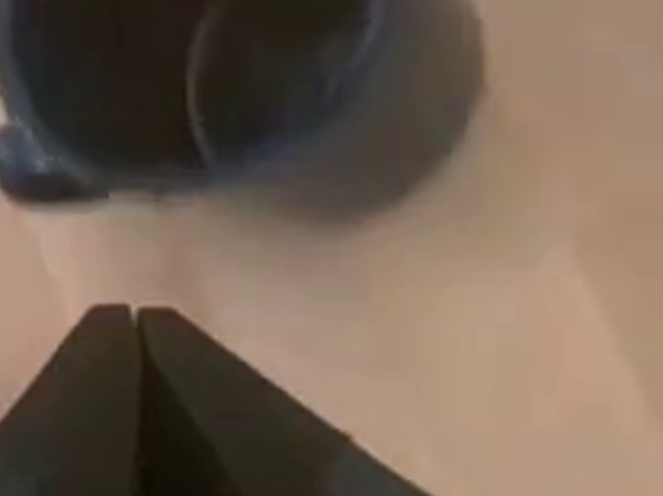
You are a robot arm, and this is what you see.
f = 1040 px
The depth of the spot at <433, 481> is 27 centimetres.
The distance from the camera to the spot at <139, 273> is 31 centimetres.
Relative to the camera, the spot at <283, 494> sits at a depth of 7 centimetres.
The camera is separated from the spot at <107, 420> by 8 centimetres.
